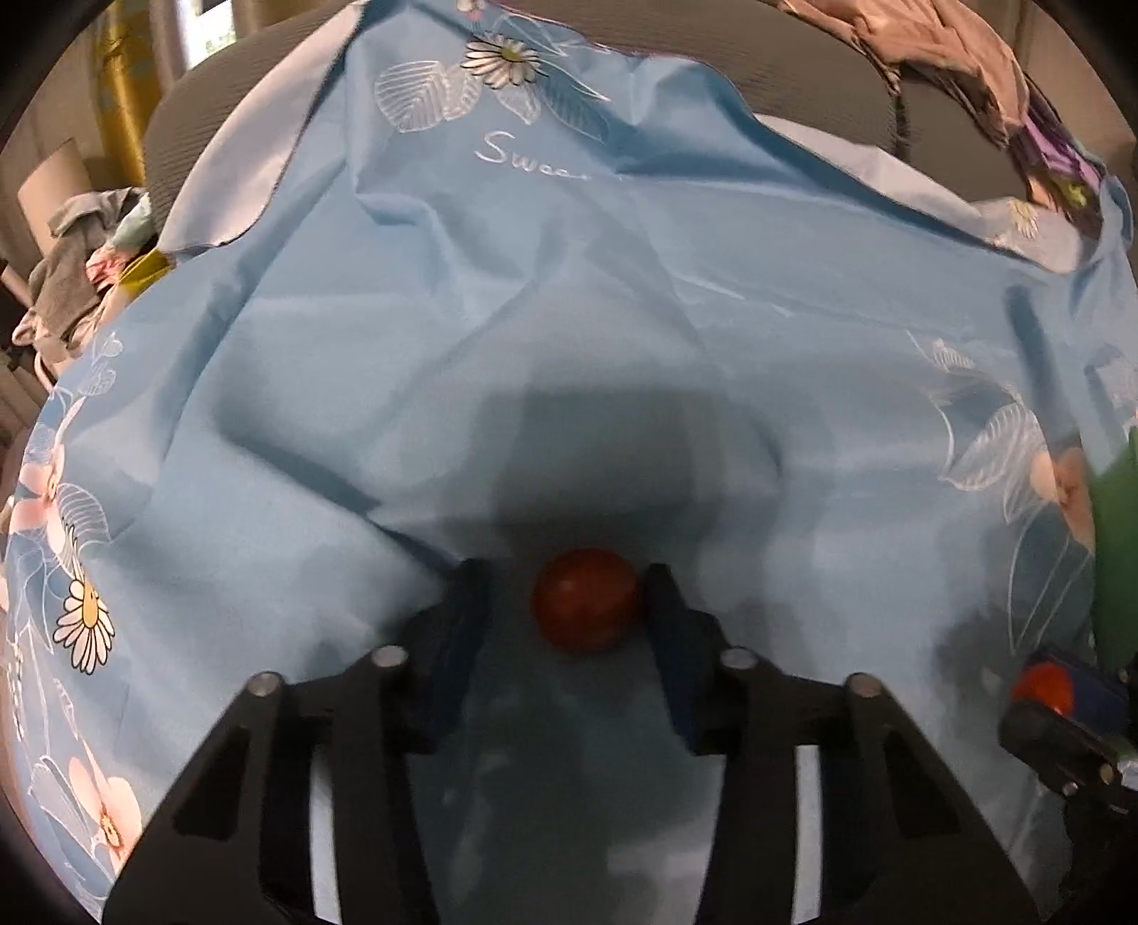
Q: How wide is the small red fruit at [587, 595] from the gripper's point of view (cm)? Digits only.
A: 2.7
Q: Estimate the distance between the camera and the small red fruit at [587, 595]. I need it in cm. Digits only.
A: 10.3
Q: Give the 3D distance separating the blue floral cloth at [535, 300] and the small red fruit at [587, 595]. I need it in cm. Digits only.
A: 9.8
